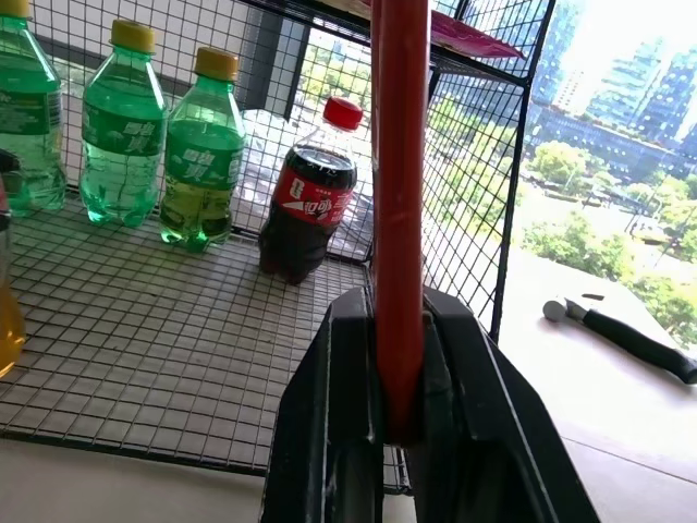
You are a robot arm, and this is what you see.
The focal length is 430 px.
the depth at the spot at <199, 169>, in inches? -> 12.4
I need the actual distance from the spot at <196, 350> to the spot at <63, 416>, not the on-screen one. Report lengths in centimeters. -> 7.8
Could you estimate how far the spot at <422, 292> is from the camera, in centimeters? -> 6.4
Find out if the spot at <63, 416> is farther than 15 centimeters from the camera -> Yes
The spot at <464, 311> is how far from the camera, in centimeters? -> 7.5
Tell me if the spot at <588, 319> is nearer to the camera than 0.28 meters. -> No
